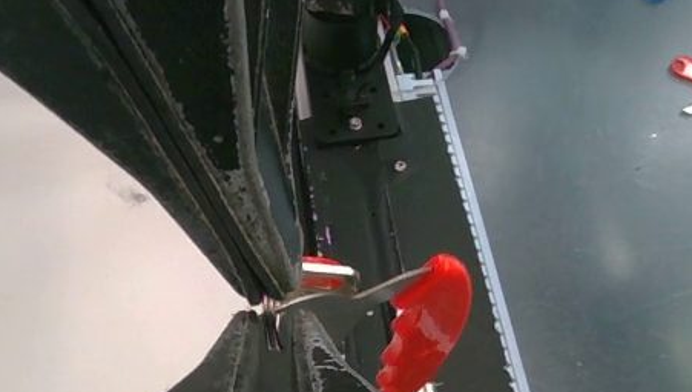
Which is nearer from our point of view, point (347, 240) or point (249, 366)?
point (249, 366)

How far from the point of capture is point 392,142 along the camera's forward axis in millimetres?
557

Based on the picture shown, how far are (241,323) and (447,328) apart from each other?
72 mm

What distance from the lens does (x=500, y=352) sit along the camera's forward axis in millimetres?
459

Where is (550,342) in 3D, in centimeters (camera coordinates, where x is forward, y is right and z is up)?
(46.3, 13.9, -10.1)

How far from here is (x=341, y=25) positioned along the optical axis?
54.5cm

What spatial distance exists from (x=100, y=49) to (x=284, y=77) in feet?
0.18

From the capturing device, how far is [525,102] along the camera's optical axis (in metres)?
0.58

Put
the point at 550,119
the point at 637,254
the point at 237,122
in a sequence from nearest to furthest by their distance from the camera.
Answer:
the point at 237,122, the point at 637,254, the point at 550,119

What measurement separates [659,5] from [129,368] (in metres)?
0.56

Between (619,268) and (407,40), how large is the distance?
0.27 metres

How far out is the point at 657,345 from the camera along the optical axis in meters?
0.46

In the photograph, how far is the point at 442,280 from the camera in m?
0.17

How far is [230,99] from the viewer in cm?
9.1

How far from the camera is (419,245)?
50.5 centimetres

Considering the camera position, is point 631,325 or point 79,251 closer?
point 631,325

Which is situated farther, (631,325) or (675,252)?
(675,252)

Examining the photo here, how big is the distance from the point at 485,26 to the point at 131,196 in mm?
356

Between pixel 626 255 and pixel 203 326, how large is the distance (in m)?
0.32

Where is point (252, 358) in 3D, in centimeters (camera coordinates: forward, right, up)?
(11.1, -1.6, -2.8)

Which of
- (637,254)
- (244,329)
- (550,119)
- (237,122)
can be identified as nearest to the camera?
(237,122)

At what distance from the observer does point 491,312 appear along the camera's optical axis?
0.47 m

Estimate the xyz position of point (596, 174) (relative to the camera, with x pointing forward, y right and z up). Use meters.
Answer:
(0.542, 0.195, 0.016)
